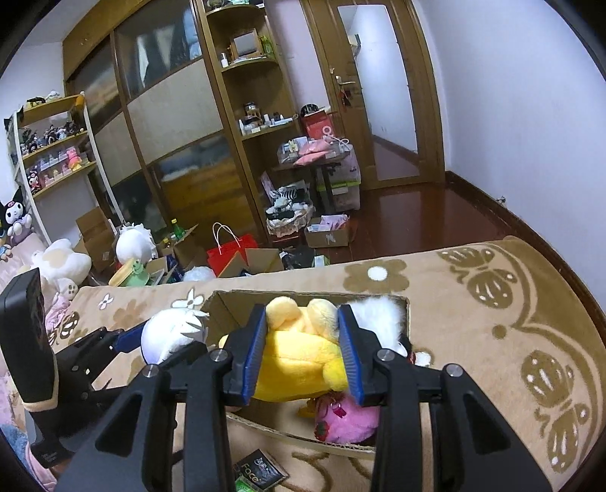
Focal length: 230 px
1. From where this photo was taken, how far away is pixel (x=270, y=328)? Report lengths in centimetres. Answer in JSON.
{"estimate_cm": 11.2}
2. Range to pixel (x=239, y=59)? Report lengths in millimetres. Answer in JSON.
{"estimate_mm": 926}
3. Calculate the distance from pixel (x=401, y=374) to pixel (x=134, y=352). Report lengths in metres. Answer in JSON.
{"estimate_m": 0.514}
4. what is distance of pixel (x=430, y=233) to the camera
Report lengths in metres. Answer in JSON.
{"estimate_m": 1.234}
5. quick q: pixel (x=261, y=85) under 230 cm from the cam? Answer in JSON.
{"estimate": true}
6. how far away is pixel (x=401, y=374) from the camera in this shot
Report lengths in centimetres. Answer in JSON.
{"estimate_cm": 6.2}
